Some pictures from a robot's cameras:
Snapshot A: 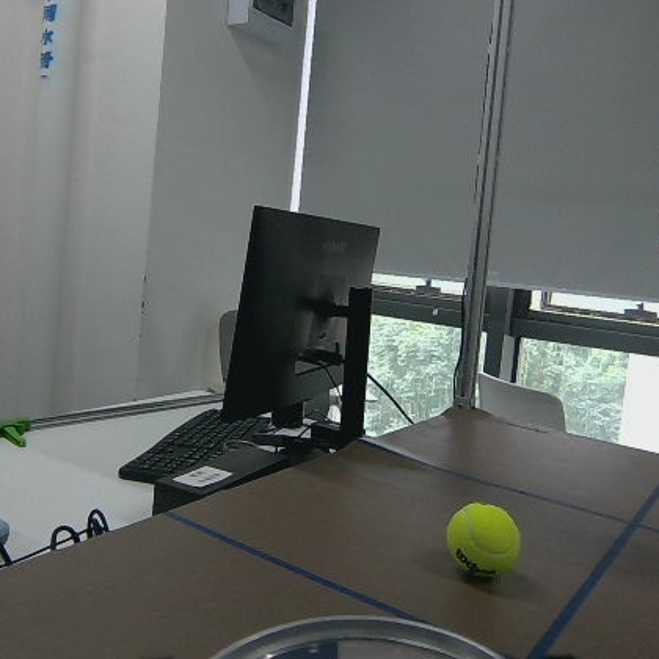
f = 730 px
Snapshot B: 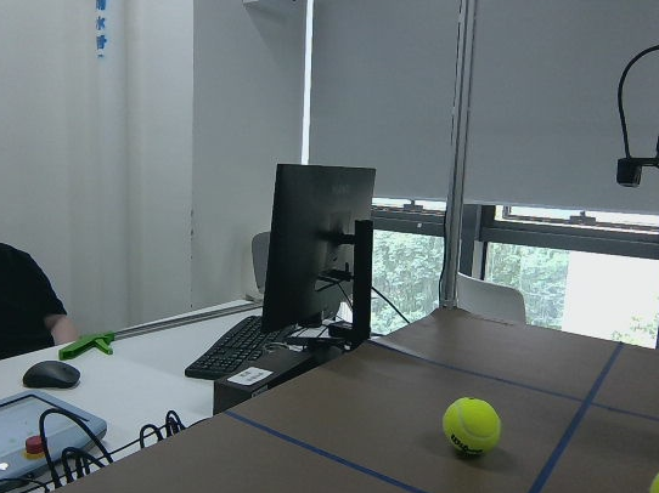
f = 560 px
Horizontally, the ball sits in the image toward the right.
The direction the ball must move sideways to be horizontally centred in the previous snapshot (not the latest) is left.
